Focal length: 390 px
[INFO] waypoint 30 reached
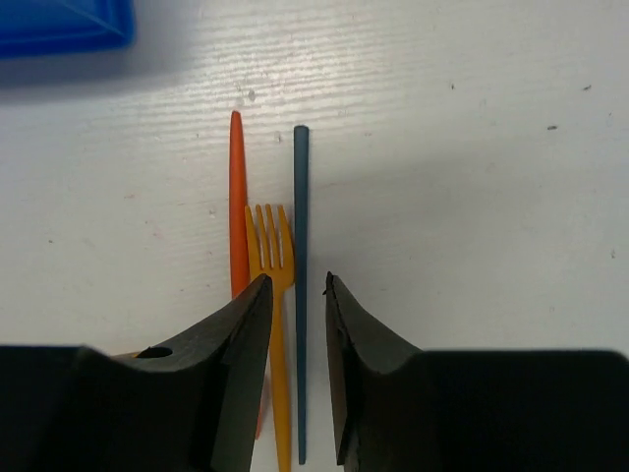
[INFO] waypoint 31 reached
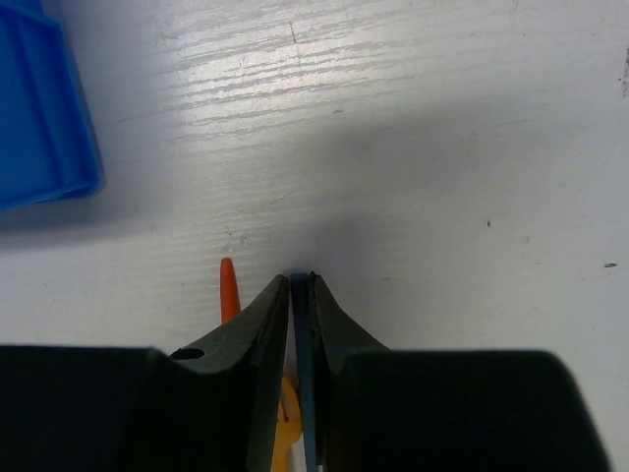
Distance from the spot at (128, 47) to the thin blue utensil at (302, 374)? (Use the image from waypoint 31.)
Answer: The thin blue utensil at (302, 374) and the spot at (128, 47) are 5.3 in apart.
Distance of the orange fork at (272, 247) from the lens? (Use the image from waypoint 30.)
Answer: The estimated depth of the orange fork at (272, 247) from the camera is 7.4 in.
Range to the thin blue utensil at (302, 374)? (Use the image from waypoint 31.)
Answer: The camera depth at the thin blue utensil at (302, 374) is 6.1 in.
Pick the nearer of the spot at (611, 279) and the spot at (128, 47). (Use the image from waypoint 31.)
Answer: Of the spot at (611, 279) and the spot at (128, 47), nearest the camera position is the spot at (128, 47).
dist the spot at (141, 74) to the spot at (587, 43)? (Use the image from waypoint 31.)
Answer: The direct distance between the spot at (141, 74) and the spot at (587, 43) works out to 5.8 in.
